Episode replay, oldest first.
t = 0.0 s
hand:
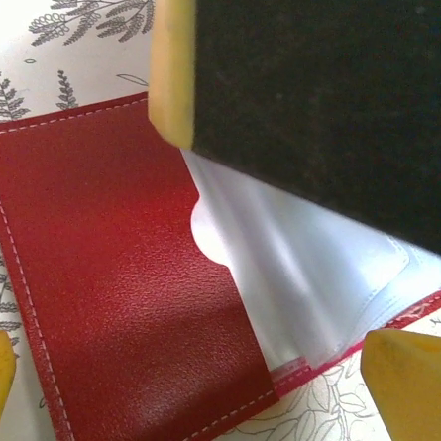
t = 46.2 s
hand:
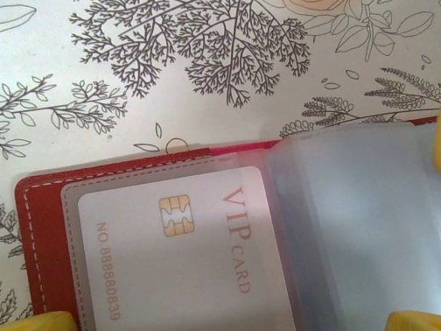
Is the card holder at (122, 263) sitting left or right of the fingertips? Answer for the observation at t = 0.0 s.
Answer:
Left.
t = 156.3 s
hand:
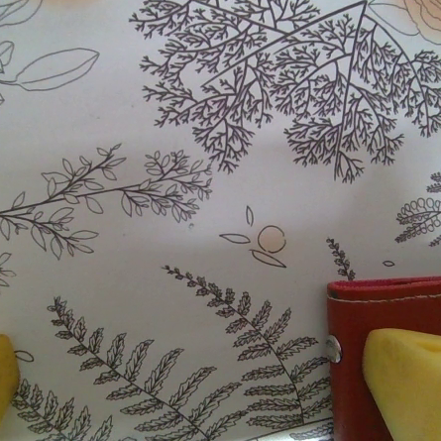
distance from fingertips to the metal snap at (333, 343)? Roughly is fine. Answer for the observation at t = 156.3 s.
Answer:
3 centimetres.
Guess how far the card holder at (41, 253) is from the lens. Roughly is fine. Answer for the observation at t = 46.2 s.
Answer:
10 centimetres.
